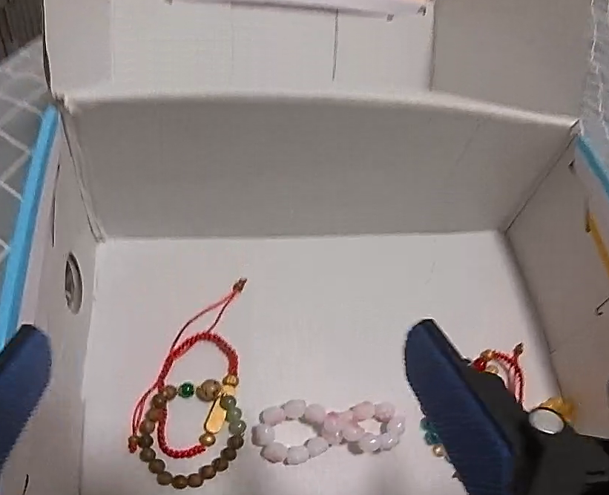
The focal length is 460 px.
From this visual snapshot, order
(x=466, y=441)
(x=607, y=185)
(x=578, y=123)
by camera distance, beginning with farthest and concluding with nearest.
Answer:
(x=578, y=123)
(x=607, y=185)
(x=466, y=441)

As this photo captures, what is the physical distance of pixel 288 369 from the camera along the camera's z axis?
0.268 m

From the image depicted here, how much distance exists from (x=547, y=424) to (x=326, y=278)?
0.237m

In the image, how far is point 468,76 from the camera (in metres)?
0.410

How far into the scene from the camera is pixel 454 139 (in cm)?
26.8

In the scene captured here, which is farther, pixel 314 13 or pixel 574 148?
pixel 314 13

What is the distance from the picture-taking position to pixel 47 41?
0.587 feet

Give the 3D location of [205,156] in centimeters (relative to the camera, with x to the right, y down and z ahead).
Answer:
(-5.4, -5.0, 24.4)

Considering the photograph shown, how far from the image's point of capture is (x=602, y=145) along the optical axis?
1.754 ft

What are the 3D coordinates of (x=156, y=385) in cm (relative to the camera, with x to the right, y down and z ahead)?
(-8.1, 8.0, 24.2)

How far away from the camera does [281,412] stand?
9.84 inches

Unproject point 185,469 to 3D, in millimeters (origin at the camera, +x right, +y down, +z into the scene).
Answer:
(-60, 122, 222)

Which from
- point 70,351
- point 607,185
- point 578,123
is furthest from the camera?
point 578,123

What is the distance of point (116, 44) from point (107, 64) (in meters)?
0.040

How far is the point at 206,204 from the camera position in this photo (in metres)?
0.277

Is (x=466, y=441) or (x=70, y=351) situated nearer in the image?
(x=466, y=441)

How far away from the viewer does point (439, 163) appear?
0.284 meters

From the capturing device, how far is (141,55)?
0.389 meters

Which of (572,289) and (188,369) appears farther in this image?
(572,289)

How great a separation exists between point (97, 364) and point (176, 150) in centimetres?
13.4

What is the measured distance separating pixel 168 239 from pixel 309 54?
0.253 metres

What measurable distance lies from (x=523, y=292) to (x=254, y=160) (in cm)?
23.7

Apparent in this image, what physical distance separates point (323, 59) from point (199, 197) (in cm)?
24.8
